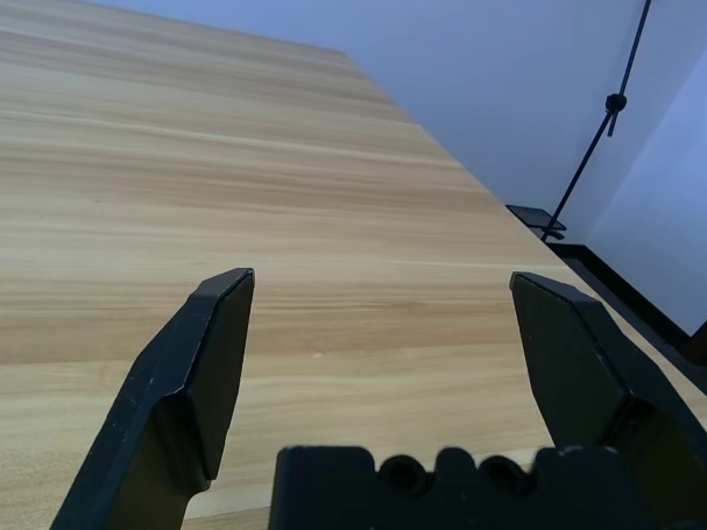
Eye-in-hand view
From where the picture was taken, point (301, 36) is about 997 mm away.
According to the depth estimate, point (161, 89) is 589 mm from the camera.
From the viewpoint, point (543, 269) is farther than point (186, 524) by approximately 215 mm.
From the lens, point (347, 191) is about 437 mm away.
